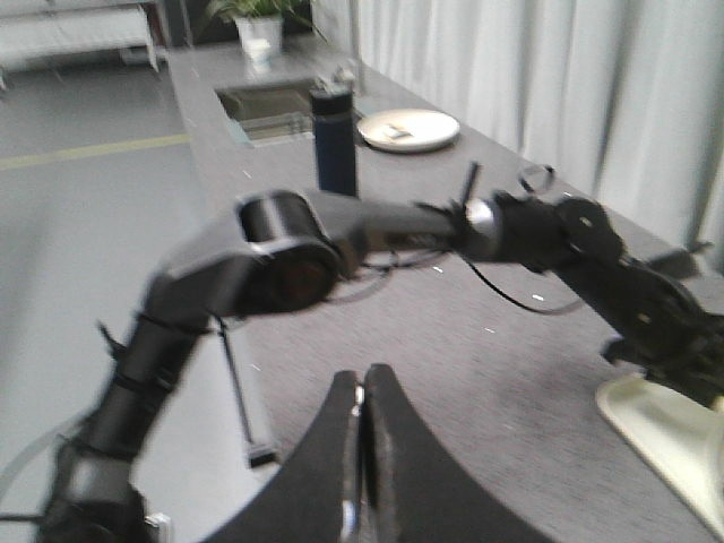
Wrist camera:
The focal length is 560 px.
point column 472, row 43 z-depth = 129.5cm
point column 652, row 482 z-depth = 50.3cm
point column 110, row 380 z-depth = 41.4cm
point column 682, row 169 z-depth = 81.0cm
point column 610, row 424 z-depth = 56.0cm
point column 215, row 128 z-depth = 144.9cm
